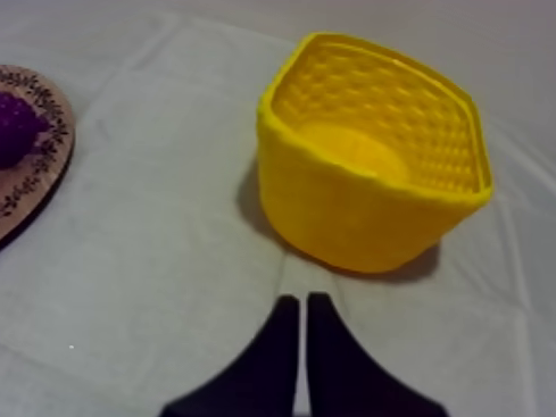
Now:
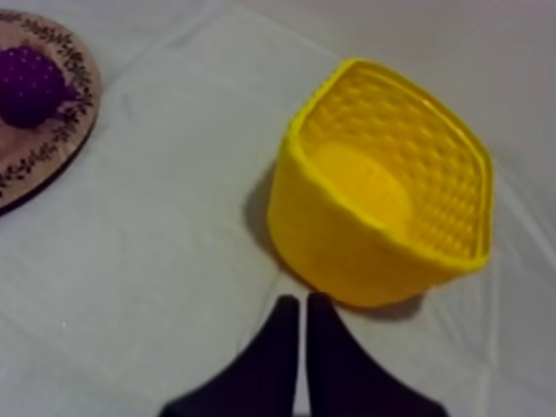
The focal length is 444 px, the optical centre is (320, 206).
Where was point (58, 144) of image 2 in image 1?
[40, 176]
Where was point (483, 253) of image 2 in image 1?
[486, 186]
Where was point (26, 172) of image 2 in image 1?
[12, 207]
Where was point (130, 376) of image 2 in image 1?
[149, 386]
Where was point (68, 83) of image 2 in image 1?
[39, 115]
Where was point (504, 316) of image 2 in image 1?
[526, 257]
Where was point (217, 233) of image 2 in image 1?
[214, 229]
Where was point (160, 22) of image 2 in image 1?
[121, 47]
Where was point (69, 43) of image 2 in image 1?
[36, 83]
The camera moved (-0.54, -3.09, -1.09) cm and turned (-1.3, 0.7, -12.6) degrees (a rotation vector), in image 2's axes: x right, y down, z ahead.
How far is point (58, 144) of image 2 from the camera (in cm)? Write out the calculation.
Match in image 1: (40, 176)
Lens distortion: too large to triangulate
Depth by eye ~ 31.3 cm
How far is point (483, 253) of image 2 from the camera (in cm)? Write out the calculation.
Match in image 1: (486, 186)
Lens distortion: too large to triangulate
Depth by eye ~ 31.6 cm
